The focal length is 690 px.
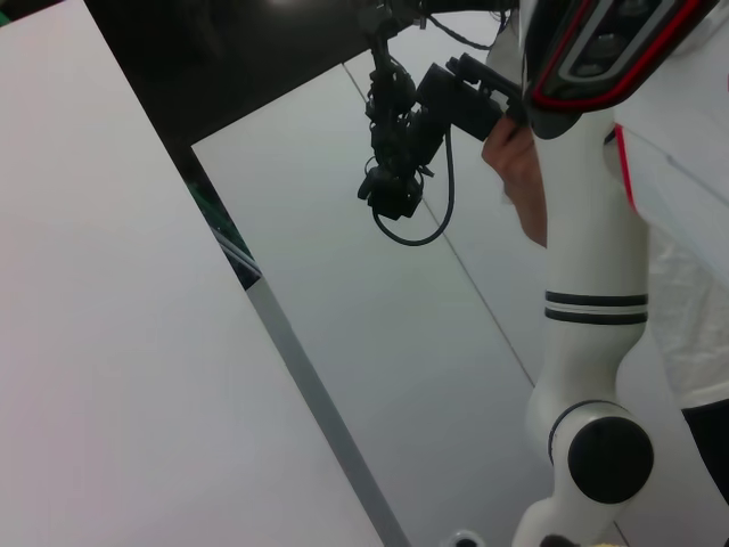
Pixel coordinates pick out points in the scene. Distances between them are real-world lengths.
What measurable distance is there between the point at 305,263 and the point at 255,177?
0.176 metres

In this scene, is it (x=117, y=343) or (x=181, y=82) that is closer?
(x=117, y=343)

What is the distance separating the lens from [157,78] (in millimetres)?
2357

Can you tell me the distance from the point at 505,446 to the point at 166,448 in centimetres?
55.7

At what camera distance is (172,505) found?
0.778m

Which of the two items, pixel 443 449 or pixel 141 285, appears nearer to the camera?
pixel 141 285

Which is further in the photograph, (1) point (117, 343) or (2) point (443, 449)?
(2) point (443, 449)

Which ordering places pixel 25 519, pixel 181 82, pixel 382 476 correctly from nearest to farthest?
pixel 25 519, pixel 382 476, pixel 181 82

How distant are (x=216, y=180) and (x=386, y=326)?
1.250 feet

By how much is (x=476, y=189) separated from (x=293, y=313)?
381mm

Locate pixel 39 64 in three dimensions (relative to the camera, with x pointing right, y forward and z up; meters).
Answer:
(-0.383, 0.846, 0.256)

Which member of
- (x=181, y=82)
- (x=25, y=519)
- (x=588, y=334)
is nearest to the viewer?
(x=588, y=334)

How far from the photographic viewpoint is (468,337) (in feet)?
3.741

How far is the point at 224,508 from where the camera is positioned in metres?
0.783

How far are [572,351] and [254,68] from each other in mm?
2049

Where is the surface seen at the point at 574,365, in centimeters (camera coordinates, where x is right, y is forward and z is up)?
(17.4, 55.9, -7.1)

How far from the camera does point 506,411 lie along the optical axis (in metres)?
1.118

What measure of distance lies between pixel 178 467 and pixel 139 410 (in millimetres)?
78

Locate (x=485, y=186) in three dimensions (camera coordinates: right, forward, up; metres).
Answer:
(0.223, 1.200, 0.156)

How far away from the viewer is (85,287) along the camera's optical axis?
0.808m

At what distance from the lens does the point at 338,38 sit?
7.969ft

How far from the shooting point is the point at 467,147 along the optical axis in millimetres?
1223

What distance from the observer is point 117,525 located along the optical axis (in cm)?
77.0
